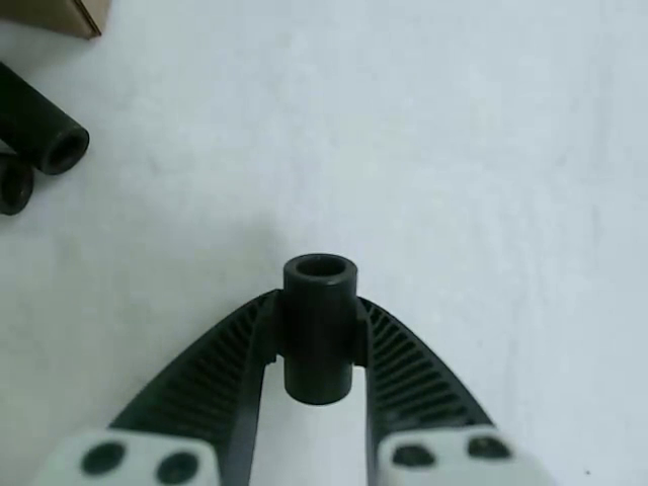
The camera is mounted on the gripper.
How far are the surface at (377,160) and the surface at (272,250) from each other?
Roughly 47 millimetres.
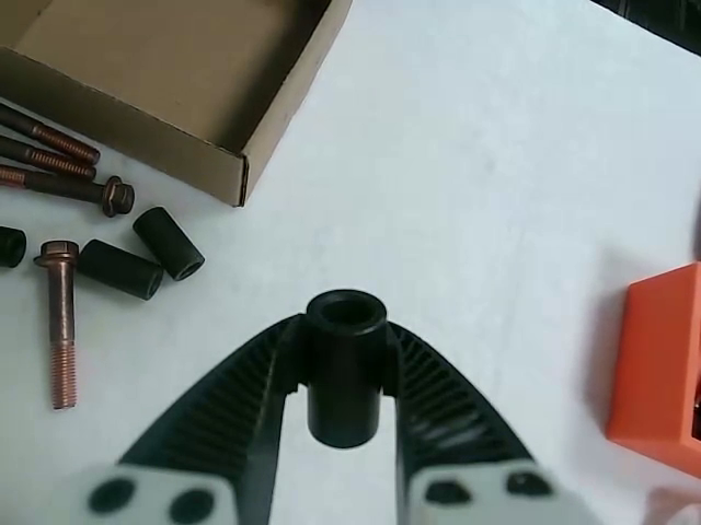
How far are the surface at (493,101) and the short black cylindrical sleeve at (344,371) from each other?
Roughly 266 millimetres.
